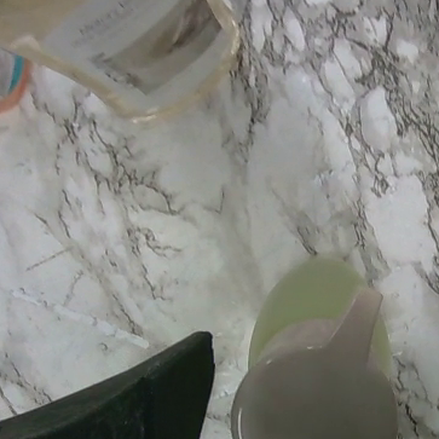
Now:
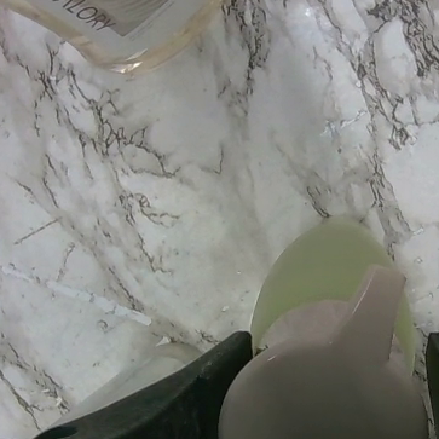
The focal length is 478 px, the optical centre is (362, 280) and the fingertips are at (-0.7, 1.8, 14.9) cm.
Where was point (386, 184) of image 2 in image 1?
[368, 226]
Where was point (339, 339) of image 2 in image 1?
[329, 342]
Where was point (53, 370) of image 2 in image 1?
[52, 390]
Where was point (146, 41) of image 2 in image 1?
[165, 99]
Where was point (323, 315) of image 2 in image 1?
[313, 328]
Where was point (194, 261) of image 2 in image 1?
[192, 291]
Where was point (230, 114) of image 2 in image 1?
[232, 161]
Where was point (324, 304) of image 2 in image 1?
[313, 321]
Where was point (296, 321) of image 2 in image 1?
[289, 333]
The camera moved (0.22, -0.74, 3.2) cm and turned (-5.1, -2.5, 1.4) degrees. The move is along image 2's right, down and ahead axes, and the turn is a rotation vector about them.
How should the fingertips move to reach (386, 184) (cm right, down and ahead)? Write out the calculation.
In image 1: (368, 226)
Lens distortion: small
Corrected for the turn = (368, 226) rotated by (5.1, 2.5, -1.4) degrees = (387, 182)
Shift in y = 182 − 184 = -2 px, too small to triangulate
Estimated depth ≈ 27.7 cm
Right of the camera = (x − centre x) × depth / focal length = (386 − 362) × 27.7 / 478 = 1.4 cm
Down from the camera = (y − centre y) × depth / focal length = (184 − 280) × 27.7 / 478 = -5.6 cm
Offset = (right, down, depth) − fingertips = (1.4, -5.6, 27.7) − (-0.7, 1.8, 14.9) = (2.1, -7.4, 12.8) cm
Would closing now pinch that exact spot? no
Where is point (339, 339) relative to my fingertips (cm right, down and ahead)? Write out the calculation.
In image 1: (329, 342)
Lens distortion: small
Corrected for the turn = (329, 342) rotated by (5.1, 2.5, -1.4) degrees = (351, 300)
Shift in y = 300 − 339 = -39 px
Pixels from centre = 300 − 280 = 20 px
Depth = (focal length × move down − pixels from centre × move ahead) / shift = (478 × (-0.74) − 20 × 3.2) / (-39) = (-353.72 − 64) / (-39) = -417.72 / (-39) = 10.7 cm
Right of the camera = (x − centre x) × depth / focal length = (339 − 362) × 10.7 / 478 = -0.5 cm
Down from the camera = (y − centre y) × depth / focal length = (339 − 280) × 10.7 / 478 = 1.3 cm
Offset = (right, down, depth) − fingertips = (-0.5, 1.3, 10.7) − (-0.7, 1.8, 14.9) = (0.2, -0.5, -4.2) cm
Would closing now pinch that exact spot? no
